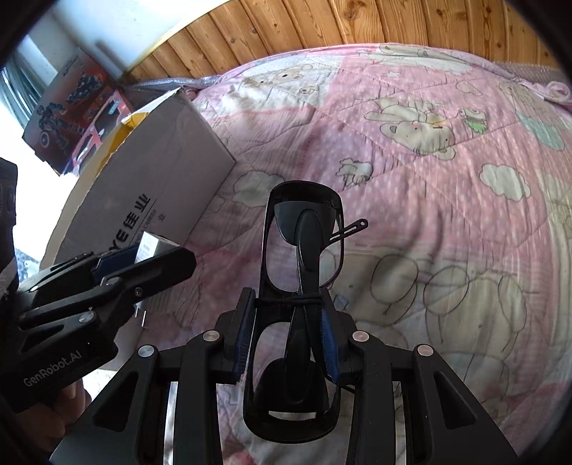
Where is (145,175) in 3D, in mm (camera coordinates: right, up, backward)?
(-125, 56, -167)

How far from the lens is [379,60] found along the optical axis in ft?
0.917

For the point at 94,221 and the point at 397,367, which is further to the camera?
the point at 94,221

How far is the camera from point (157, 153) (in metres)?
0.169

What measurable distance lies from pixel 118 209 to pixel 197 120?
117mm

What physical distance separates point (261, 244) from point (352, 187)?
0.094 meters

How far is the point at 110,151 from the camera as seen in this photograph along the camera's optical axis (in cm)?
27.5

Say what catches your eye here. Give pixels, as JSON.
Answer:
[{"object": "glasses", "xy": [302, 286]}]

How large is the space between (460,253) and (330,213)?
0.346 ft

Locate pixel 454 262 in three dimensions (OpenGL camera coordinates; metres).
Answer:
(0.123, -0.018, -0.122)

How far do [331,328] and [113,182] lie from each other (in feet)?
0.633

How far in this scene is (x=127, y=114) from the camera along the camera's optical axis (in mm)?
468

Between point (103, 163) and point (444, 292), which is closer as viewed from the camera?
point (444, 292)

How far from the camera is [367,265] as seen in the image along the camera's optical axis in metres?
0.148

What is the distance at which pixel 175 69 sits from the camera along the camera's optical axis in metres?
0.486

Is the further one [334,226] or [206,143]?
[206,143]

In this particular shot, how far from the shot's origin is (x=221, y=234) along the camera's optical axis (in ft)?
0.701

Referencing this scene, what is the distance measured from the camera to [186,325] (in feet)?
0.587
